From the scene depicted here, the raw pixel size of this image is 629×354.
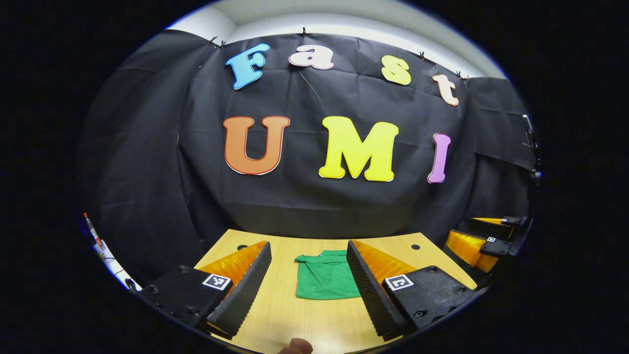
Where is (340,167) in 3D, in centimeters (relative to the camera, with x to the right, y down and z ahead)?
(11.3, -6.4, 64.0)

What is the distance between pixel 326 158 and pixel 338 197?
19.7 centimetres

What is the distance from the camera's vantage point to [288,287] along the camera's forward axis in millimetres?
394

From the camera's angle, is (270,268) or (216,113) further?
(216,113)

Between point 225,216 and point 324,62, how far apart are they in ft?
3.248

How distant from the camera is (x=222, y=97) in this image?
582 mm

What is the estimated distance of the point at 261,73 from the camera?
0.570 m

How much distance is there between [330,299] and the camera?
1.135 feet

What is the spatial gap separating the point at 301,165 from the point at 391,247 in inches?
23.27

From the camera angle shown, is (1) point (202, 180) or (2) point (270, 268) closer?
(2) point (270, 268)

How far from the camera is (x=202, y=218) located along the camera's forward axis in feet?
2.194

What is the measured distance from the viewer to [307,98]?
1.968 ft

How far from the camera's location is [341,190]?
0.651m

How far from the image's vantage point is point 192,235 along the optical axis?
0.618m

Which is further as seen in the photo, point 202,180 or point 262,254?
point 202,180

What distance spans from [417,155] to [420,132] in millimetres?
134

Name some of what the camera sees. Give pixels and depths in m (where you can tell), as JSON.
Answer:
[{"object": "green shirt", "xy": [326, 278], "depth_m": 0.452}, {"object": "light wooden table", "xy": [290, 314]}]

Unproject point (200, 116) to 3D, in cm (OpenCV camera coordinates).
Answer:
(-55.2, -35.9, 56.6)
